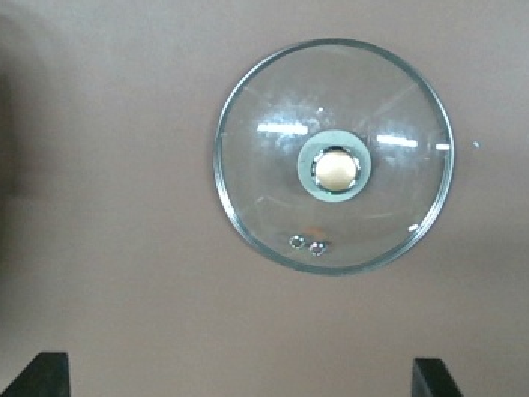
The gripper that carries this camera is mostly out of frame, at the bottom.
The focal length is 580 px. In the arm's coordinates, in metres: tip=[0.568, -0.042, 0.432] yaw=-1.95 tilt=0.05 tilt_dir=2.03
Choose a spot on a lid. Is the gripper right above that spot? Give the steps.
Lid: at (335, 148)
Where the gripper would land: (282, 176)
Error right in the picture ≈ 0.051 m
Error up in the picture ≈ 0.033 m
Picture right, in the arm's axes = (cos(yaw), sin(yaw)) = (cos(-1.95), sin(-1.95)) = (-0.370, -0.929)
Picture up, in the arm's axes = (-sin(yaw), cos(yaw)) = (0.929, -0.370)
Move = error right * picture right + error up * picture up = 0.051 * (-0.370, -0.929) + 0.033 * (0.929, -0.370) = (0.012, -0.060) m
Goal = tip + move = (0.568, -0.042) + (0.012, -0.060) = (0.580, -0.102) m
Length of the move = sqrt(0.012^2 + (-0.060)^2) = 0.061 m
Lined up (within 0.02 m)? 0.061 >= 0.02, so no
